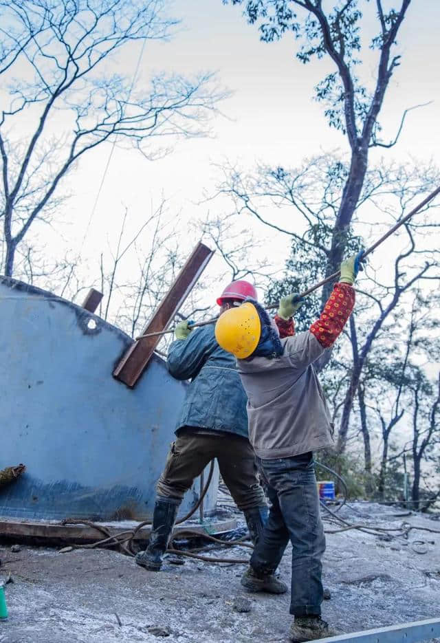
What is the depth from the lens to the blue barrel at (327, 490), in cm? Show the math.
Opposite edges: (326, 480), (326, 500)
Physical span parallel to the image plane ≈ 26.6 cm
Apparent span = 500 - 480 = 20 px
Focal length ≈ 600 px
Depth = focal length * physical span / apparent span = 600 * 26.6 / 20 = 798.0 cm
